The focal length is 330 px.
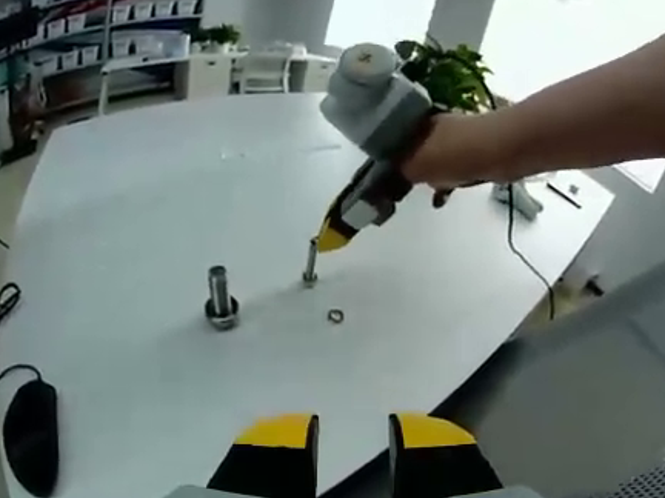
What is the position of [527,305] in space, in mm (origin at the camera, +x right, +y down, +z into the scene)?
(296, 82, 426)

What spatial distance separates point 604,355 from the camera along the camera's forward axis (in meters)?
0.21

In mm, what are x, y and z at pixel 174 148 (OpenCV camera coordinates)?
(-361, -233, 656)

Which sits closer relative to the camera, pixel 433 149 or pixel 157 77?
pixel 433 149

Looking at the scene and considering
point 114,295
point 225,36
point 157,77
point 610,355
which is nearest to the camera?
point 610,355

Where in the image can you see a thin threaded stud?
(311, 263)

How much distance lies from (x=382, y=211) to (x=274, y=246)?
210mm

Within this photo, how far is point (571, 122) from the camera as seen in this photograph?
16.0 cm

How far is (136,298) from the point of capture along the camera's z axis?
1.057 feet

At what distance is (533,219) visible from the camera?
0.68 m

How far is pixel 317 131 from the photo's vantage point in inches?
33.89

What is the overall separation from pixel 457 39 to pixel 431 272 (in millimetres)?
2919

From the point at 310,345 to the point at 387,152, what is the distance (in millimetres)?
201

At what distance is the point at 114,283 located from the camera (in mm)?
332

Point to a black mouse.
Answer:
(33, 435)

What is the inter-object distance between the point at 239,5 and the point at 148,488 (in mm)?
6399

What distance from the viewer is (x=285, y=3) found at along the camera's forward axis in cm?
457.3

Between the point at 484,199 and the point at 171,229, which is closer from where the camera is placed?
the point at 171,229

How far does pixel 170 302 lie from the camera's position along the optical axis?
330 mm

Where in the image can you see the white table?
(145, 189)

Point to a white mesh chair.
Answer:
[638, 483]
